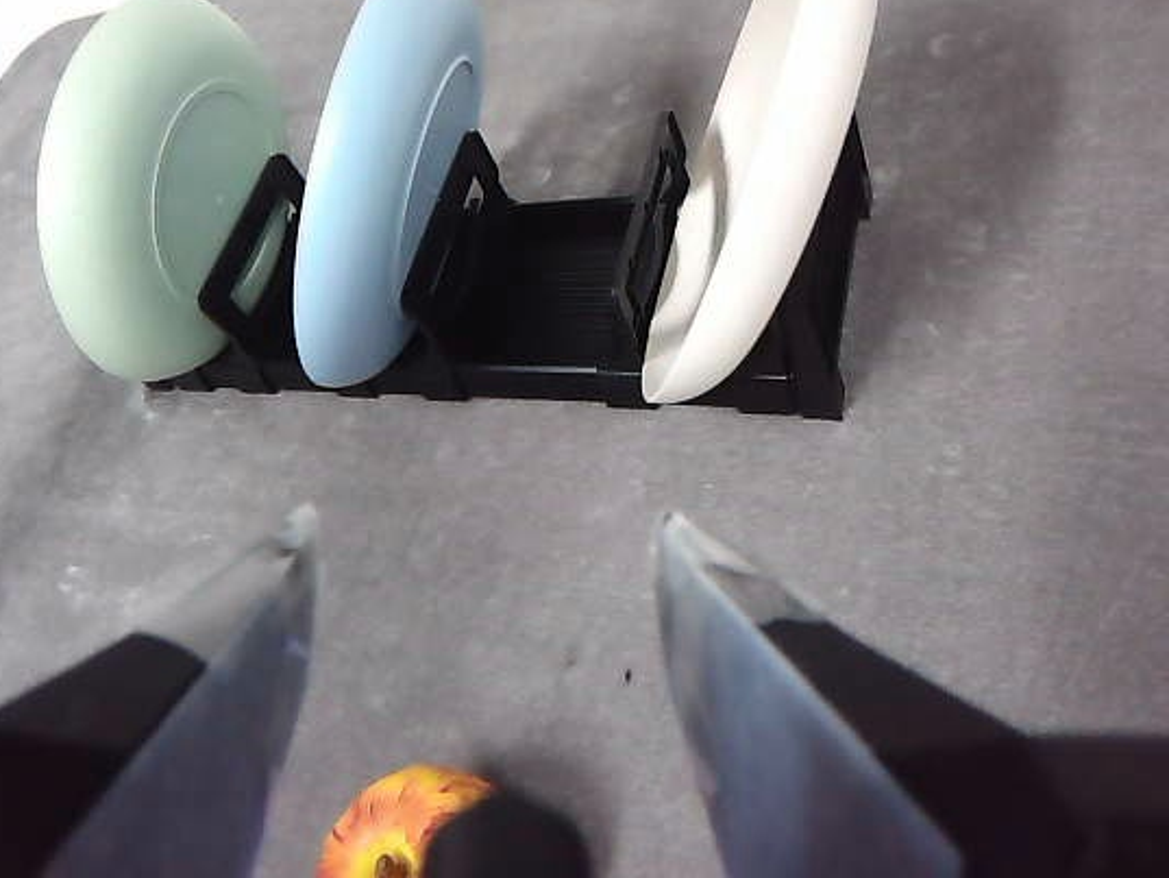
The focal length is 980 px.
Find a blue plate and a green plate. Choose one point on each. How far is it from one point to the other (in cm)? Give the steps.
Blue plate: pixel (401, 105), depth ≈ 36.4 cm
Green plate: pixel (164, 120), depth ≈ 45.4 cm
Difference in the image plane ≈ 11.8 cm
Depth difference = 45.4 − 36.4 = 9.0 cm
Straight-line distance = √(difference in the image plane² + depth difference²) = √(11.8² + 9.0²) = 14.8 cm
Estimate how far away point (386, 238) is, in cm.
38.3
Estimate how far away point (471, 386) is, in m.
0.479
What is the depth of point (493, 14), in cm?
66.7
